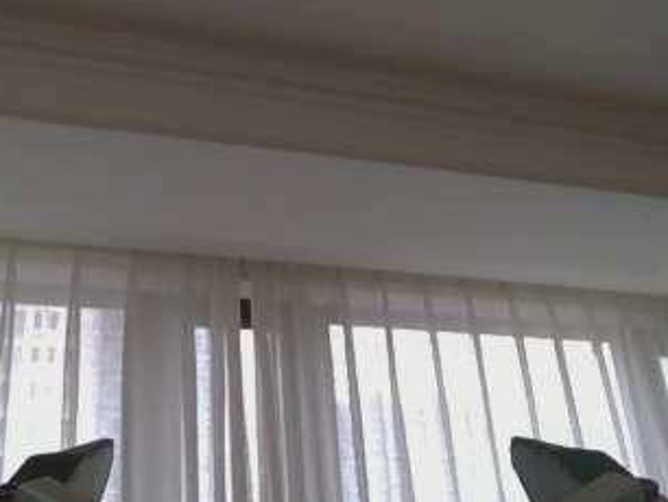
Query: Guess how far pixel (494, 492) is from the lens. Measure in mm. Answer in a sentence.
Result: Measured from the camera, pixel (494, 492) is 2887 mm away.
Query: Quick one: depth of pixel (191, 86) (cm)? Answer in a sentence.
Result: The distance between the lens and pixel (191, 86) is 204.2 cm.
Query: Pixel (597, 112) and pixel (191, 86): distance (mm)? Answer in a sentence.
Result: The distance from pixel (597, 112) to pixel (191, 86) is 1144 mm.
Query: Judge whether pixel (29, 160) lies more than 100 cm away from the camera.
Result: yes
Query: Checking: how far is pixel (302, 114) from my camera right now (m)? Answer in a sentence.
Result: Seen from the camera, pixel (302, 114) lies at a depth of 2.130 m.
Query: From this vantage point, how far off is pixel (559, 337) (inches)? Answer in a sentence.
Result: Looking through the camera, pixel (559, 337) is about 128.5 in away.
